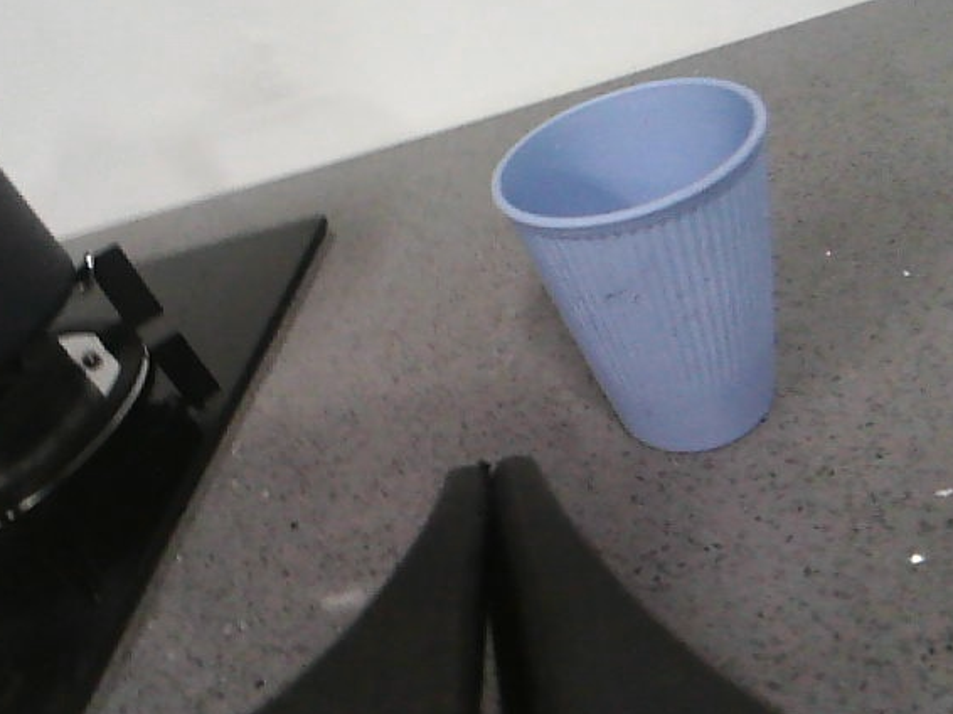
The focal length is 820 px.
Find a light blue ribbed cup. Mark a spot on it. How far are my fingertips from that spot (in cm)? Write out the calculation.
Where the fingertips would meet: pixel (499, 523), depth: about 11.7 cm
Light blue ribbed cup: pixel (625, 233), depth: about 21.4 cm
Forward = object depth - fingertip depth = 21.4 - 11.7 = 9.7 cm
Right of the fingertips: about 3.3 cm
Down from the fingertips: about -4.9 cm
Total distance = sqrt(forward^2 + right^2 + down^2) = sqrt(9.7^2 + 3.3^2 + (-4.9)^2) = 11.4 cm
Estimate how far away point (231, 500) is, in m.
0.343
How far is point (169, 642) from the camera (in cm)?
29.4
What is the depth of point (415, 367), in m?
0.375
